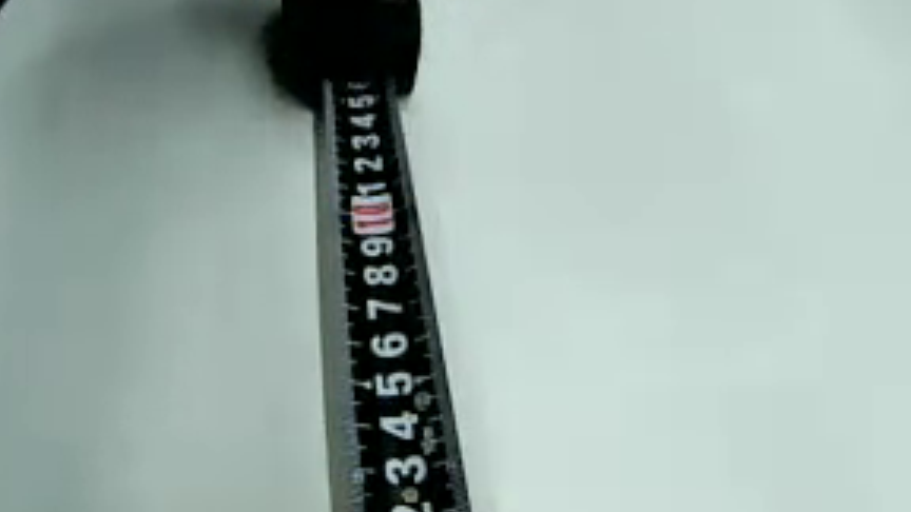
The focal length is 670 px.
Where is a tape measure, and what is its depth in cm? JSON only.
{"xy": [400, 485], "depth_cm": 12.8}
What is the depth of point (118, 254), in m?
0.187
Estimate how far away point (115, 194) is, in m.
0.205
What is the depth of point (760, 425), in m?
0.146
